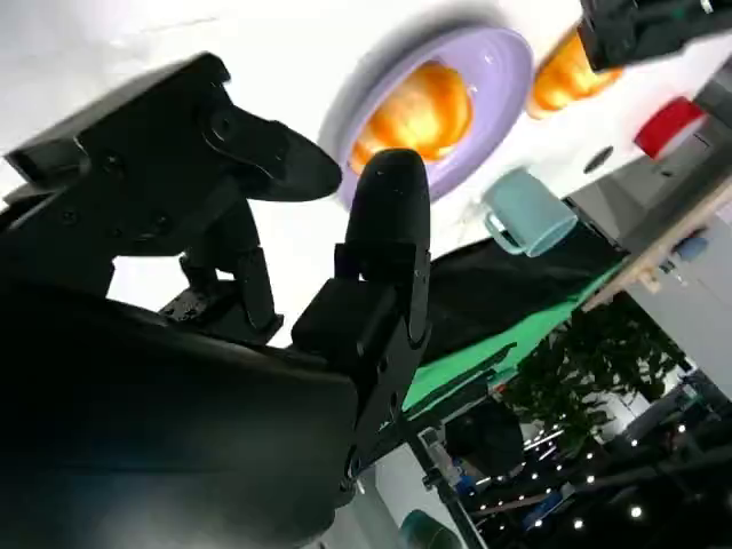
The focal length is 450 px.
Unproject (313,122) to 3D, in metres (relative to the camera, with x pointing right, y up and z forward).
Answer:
(-0.037, 0.108, 0.322)

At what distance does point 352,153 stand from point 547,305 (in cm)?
63.6

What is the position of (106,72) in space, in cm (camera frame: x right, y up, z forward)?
(-13.1, 10.1, 22.4)

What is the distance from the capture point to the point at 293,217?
39.7cm

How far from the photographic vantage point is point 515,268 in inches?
35.17

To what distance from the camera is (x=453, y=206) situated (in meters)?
0.553

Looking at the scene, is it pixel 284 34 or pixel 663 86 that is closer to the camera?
pixel 284 34

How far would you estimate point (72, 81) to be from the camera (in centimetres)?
21.9

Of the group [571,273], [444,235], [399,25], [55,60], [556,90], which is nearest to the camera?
[55,60]

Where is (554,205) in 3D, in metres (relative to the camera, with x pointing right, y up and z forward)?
(0.232, 0.083, 0.547)

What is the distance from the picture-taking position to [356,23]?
280 mm

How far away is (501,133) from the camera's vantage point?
1.451 feet

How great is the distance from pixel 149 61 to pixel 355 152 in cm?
16.0

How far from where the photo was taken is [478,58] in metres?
0.362

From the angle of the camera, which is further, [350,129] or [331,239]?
[331,239]

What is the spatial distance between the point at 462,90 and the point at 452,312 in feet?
1.831

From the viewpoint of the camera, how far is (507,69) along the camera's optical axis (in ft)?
1.257

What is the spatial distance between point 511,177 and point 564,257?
408mm

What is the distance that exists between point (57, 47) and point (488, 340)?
2.467ft

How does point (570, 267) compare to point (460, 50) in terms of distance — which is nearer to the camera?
point (460, 50)

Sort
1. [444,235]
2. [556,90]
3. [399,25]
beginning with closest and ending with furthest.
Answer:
1. [399,25]
2. [556,90]
3. [444,235]

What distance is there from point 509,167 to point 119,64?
447mm

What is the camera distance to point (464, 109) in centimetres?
34.1
